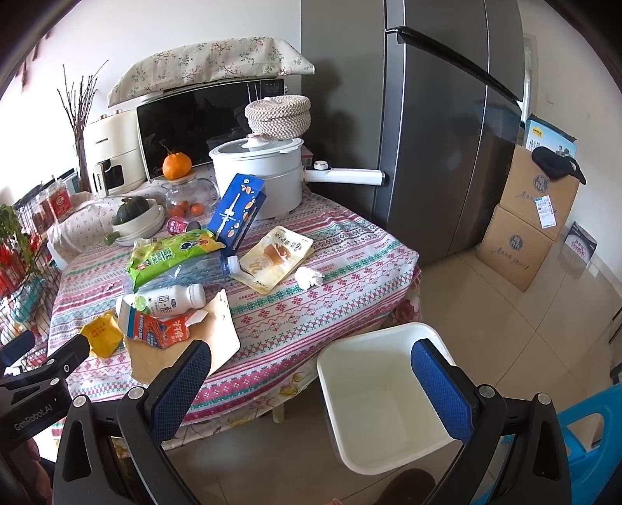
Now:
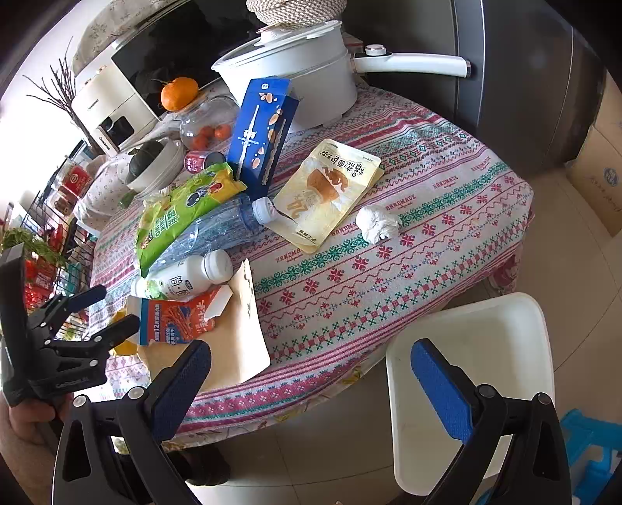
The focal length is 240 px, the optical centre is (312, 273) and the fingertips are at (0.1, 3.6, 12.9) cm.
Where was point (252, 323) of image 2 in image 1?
[226, 326]
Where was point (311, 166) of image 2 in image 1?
[267, 242]
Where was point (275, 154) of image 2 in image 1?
[245, 230]
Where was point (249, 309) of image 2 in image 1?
[224, 320]
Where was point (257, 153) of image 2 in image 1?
[233, 226]
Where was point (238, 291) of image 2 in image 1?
[213, 311]
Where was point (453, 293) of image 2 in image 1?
[360, 315]
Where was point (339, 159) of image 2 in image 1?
[286, 239]
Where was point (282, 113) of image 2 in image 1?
[255, 202]
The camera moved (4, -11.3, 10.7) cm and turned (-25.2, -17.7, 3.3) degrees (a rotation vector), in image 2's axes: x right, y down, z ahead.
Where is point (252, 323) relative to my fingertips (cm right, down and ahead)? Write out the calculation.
Match in image 1: (226, 326)
Lens distortion: small
Corrected for the turn = (226, 326) rotated by (25.2, 17.7, -3.3) degrees = (305, 220)
Disparity in y = 220 − 323 = -103 px
Pixels from centre = 220 − 273 = -53 px
Depth = (focal length × move down − pixels from centre × move ahead) / disparity = (240 × (-11.3) − (-53) × 10.7) / (-103) = (-2712 − (-567.1)) / (-103) = -2144.9 / (-103) = 20.8 cm
Right of the camera ≈ -5.4 cm
Down from the camera ≈ 4.5 cm
Offset = (right, down, depth) − fingertips = (-5.4, 4.5, 20.8) − (0.1, 3.6, 12.9) = (-5.5, 0.9, 7.9) cm
Between the fingers? no
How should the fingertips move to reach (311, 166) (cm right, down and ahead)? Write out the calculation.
Match in image 1: (267, 242)
Lens distortion: too large to triangulate
Depth by eye ≈ 28.5 cm
Right of the camera ≈ 0.0 cm
Down from the camera ≈ -13.6 cm
Offset = (right, down, depth) − fingertips = (0.0, -13.6, 28.5) − (0.1, 3.6, 12.9) = (-0.1, -17.2, 15.6) cm
Between the fingers? no
